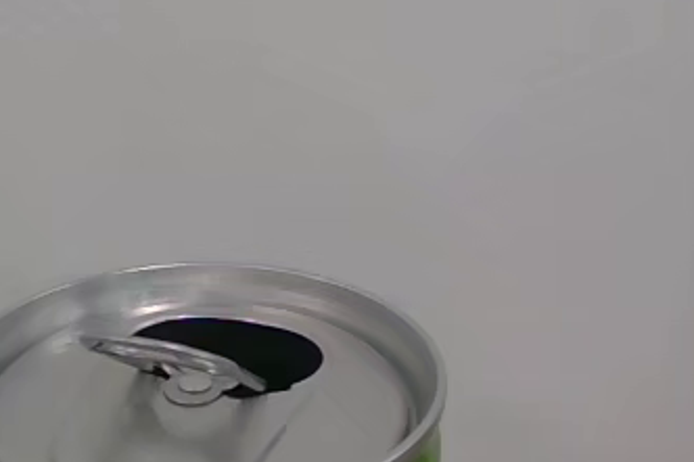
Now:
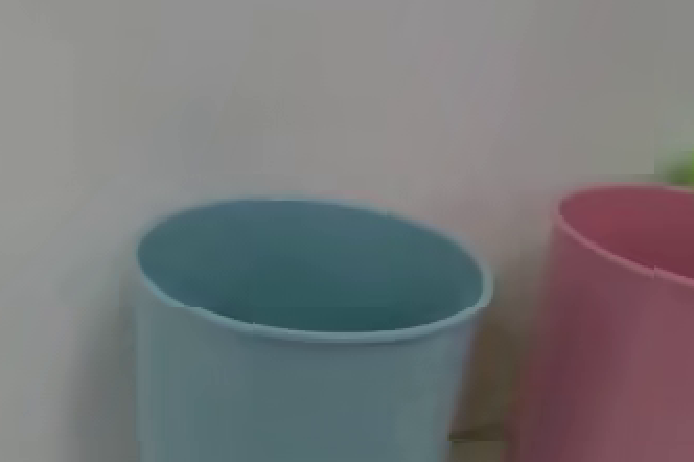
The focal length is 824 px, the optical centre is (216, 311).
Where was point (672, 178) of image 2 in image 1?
out of view
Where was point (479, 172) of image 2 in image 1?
out of view
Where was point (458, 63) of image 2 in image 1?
[562, 357]
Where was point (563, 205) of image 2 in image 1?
out of view
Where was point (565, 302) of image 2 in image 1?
out of view
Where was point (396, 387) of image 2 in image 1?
out of view
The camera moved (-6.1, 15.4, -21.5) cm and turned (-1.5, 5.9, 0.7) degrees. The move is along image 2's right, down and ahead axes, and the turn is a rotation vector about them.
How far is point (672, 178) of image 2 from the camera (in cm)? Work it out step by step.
Match in image 1: out of view, so can't triangulate
Estimated depth ≈ 59.9 cm
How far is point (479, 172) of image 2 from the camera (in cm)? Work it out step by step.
Match in image 1: out of view, so can't triangulate
Estimated depth ≈ 52.7 cm
